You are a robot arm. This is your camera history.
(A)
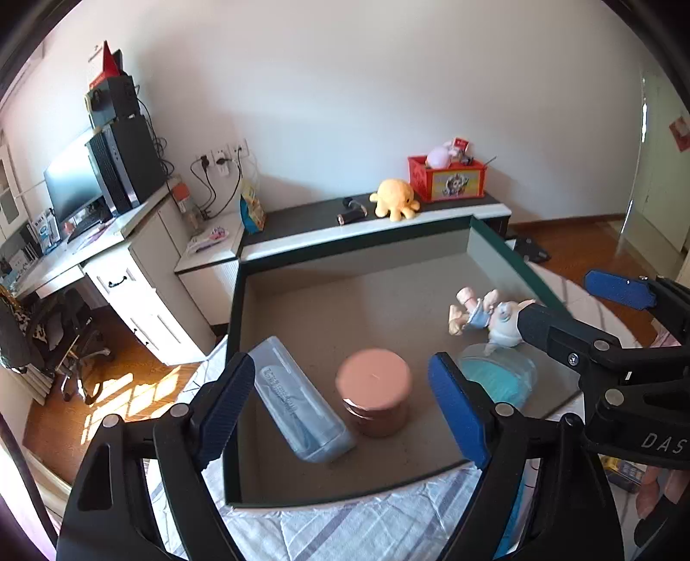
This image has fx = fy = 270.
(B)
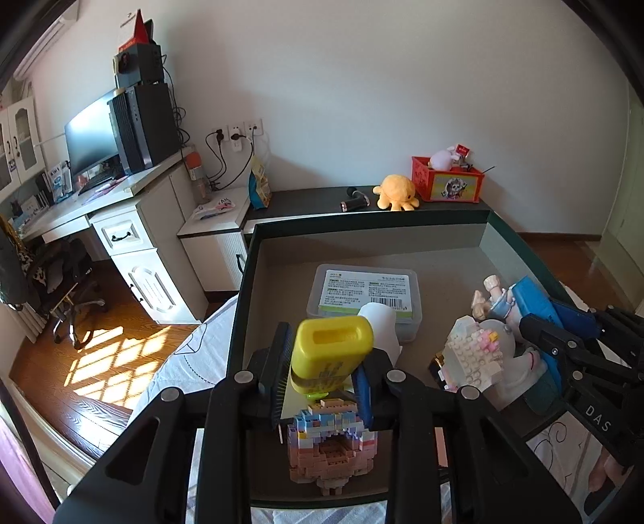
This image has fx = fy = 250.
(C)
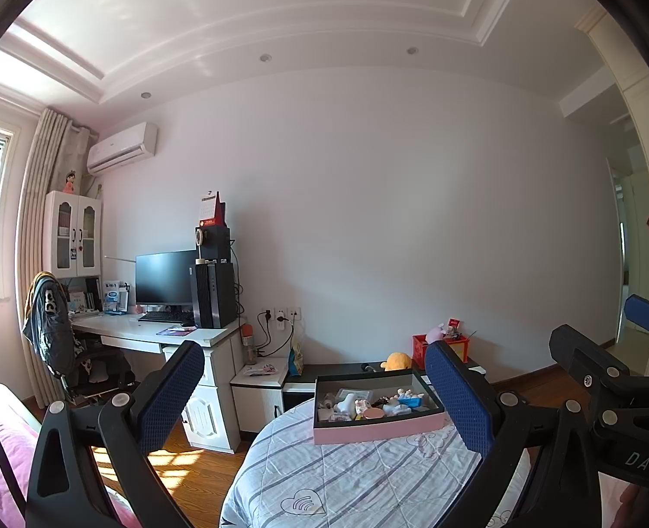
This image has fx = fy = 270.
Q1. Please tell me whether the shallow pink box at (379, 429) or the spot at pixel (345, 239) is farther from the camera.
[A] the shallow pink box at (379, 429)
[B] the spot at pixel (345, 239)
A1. B

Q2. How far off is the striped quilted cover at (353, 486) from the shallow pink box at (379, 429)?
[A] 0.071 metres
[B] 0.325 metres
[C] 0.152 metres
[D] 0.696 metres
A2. C

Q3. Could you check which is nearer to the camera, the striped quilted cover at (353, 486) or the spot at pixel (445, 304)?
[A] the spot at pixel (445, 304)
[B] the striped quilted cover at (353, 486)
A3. B

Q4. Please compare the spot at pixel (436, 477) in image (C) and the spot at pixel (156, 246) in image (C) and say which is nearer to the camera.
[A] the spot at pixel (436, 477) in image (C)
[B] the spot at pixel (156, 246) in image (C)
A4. A

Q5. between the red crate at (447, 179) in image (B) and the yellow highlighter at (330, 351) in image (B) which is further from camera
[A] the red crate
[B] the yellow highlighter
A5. A

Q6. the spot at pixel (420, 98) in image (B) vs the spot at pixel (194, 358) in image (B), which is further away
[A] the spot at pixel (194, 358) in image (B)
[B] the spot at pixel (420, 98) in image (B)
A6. B

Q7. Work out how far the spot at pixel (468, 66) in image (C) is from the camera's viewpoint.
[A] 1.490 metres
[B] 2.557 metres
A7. A

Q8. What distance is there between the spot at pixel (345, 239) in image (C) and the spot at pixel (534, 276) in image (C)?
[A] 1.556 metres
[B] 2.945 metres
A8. A

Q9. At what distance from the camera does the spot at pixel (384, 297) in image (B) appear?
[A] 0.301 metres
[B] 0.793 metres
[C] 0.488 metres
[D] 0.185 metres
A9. D

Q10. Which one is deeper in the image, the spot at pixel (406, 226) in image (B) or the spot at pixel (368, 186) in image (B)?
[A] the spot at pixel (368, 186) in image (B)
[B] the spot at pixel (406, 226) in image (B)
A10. A

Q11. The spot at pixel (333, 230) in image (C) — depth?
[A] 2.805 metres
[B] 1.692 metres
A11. B

